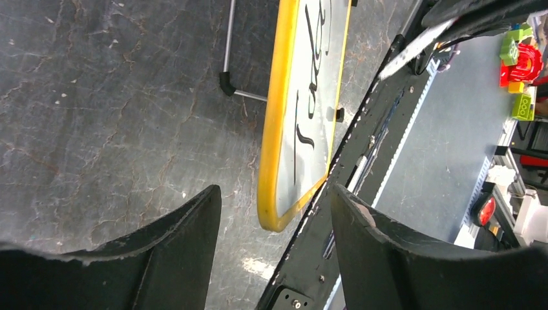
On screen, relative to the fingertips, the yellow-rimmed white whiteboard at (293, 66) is higher.
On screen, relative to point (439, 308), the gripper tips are higher.
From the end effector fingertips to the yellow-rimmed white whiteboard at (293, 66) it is 6.8 cm.
